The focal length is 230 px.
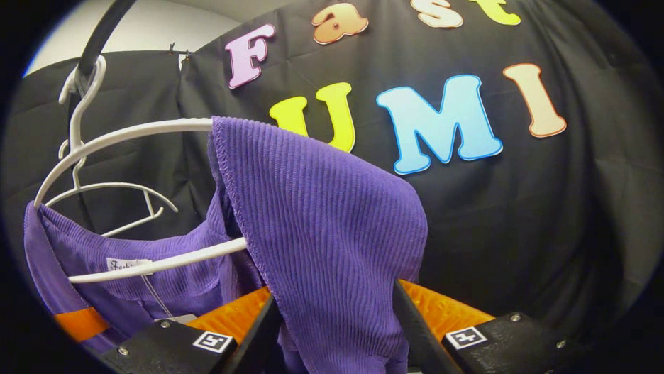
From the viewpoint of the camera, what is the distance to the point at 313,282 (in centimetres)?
11.2

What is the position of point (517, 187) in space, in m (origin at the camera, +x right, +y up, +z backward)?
(0.590, -0.008, -0.545)

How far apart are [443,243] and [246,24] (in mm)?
1426

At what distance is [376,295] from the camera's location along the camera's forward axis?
0.121 metres

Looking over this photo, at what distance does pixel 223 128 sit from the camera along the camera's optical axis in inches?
3.54

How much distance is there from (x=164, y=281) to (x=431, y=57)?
0.894 meters

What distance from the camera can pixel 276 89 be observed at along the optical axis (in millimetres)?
827

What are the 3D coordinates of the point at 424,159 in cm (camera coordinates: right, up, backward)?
(28.4, 9.5, -65.0)

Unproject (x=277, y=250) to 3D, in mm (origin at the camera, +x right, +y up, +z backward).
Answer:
(-27, -35, -105)

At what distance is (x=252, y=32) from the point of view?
2.662 feet

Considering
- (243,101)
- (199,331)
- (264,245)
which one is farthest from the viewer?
(243,101)

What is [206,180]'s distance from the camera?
0.884 meters

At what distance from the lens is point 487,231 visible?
0.586 metres

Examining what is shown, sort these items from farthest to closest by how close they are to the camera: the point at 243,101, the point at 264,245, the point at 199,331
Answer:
the point at 243,101
the point at 264,245
the point at 199,331

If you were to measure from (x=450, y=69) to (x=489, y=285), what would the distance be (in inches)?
33.80

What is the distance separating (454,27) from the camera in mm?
553

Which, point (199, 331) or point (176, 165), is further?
point (176, 165)

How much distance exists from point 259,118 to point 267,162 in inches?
34.09

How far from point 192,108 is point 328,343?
1173mm

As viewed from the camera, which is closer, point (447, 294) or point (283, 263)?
point (283, 263)

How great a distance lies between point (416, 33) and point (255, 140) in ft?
2.868

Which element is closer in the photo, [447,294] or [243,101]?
[447,294]

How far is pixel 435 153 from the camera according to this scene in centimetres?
63.7
